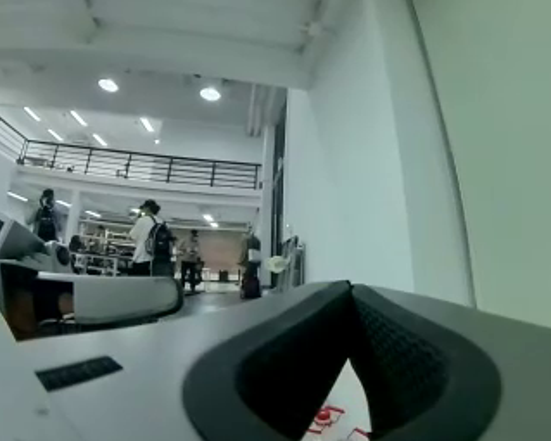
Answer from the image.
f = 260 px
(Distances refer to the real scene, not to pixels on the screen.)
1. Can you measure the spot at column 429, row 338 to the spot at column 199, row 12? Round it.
That's roughly 2.1 m.
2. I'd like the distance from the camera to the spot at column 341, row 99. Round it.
The depth is 1.2 m.
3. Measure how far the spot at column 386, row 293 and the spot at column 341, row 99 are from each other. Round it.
They're about 1.3 m apart.
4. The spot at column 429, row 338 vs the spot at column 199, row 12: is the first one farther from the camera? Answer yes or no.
No.
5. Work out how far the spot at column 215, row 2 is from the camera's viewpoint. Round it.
The spot at column 215, row 2 sits about 1.4 m away.
